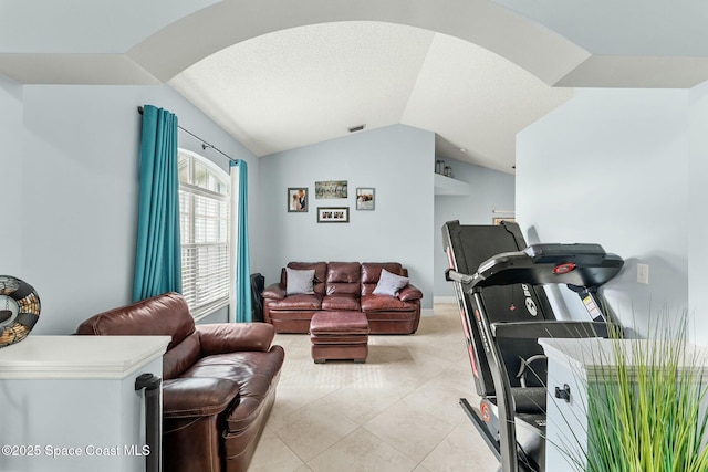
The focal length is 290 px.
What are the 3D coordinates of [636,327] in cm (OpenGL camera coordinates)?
(189, -62, -198)

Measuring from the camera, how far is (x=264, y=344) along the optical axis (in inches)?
91.7

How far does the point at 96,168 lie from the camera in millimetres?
1899

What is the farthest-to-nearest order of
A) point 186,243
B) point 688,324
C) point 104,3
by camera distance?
point 186,243, point 688,324, point 104,3

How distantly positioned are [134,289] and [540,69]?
9.06 ft

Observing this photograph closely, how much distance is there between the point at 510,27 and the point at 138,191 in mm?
2576

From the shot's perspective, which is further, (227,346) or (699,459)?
(227,346)

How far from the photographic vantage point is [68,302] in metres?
1.71

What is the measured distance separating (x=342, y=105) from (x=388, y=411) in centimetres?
354

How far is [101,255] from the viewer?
1.94 meters

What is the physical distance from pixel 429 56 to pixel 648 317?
293 centimetres

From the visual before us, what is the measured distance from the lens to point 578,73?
1063mm

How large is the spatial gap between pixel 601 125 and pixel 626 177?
503 millimetres

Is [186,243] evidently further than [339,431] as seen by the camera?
Yes

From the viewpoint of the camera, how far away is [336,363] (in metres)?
3.16

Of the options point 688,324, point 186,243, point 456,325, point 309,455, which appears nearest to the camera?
point 688,324

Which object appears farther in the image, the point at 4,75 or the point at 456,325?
the point at 456,325

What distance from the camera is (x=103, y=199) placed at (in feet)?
6.40

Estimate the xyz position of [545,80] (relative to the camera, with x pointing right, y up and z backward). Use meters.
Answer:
(0.76, 0.62, -1.17)

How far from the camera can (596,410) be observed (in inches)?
33.5

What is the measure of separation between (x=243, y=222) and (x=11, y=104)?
298 centimetres

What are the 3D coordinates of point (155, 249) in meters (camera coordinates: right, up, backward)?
(-1.54, -0.10, -2.28)

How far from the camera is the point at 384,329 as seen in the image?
13.6ft
